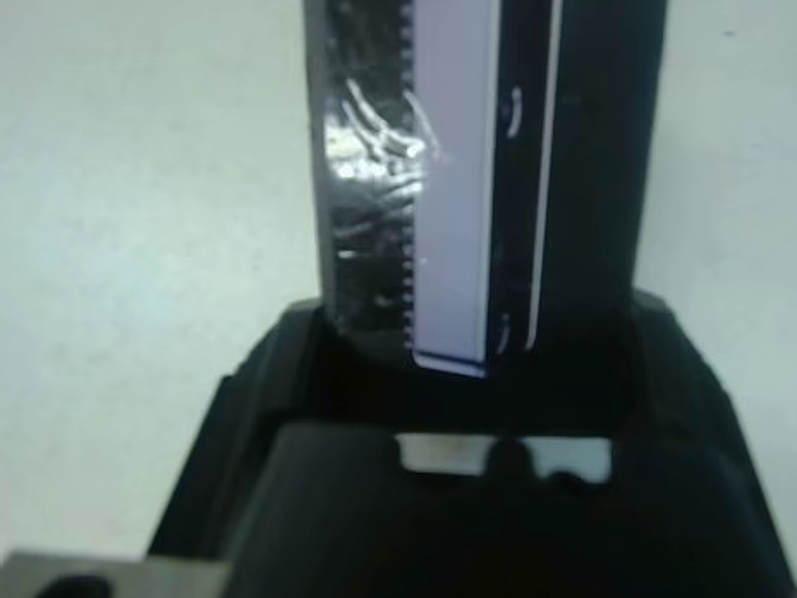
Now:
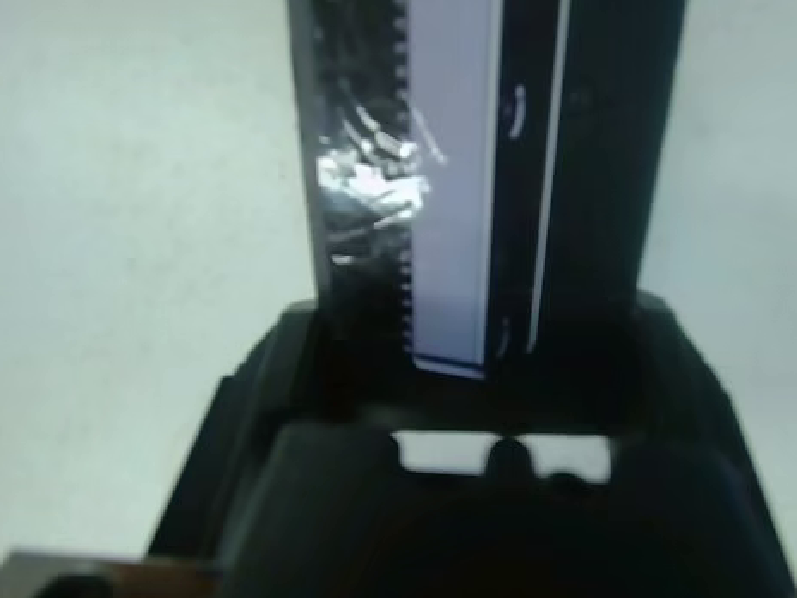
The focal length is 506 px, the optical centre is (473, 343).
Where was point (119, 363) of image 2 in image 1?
[23, 481]
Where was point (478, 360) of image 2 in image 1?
moved
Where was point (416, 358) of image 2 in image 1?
moved
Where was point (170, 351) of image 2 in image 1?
[89, 470]
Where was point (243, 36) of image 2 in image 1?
[237, 138]
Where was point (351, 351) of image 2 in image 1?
moved
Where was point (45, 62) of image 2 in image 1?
[21, 146]
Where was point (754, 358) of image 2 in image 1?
[792, 512]
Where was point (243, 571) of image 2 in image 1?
on the gripper
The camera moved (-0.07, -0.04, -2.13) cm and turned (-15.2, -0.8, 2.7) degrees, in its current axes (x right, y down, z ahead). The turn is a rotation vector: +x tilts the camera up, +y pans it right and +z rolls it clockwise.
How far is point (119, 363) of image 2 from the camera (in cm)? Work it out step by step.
Same point in image 1: (23, 481)
Lens distortion: small
Corrected for the turn = (23, 481) rotated by (15.2, 0.8, -2.7) degrees = (57, 362)
Disparity in x = 57 - 119 = -62 px
Pixels from centre = 57 - 473 = -416 px
Depth = (focal length · move right - pixels from centre · move ahead) / disparity = (506 · (-0.07) - (-416) · (-2.13)) / (-62) = (-35.42 - 886.08) / (-62) = -921.5 / (-62) = 14.9 cm
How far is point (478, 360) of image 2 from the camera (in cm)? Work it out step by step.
Same point in image 1: it moved, so can't triangulate
Depth by eye ≈ 9.6 cm
